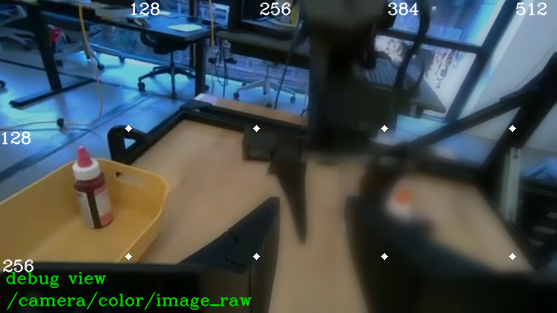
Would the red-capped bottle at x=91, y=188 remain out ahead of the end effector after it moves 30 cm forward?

no

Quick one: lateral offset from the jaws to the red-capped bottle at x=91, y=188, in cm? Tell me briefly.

25.0 cm to the left, approximately.

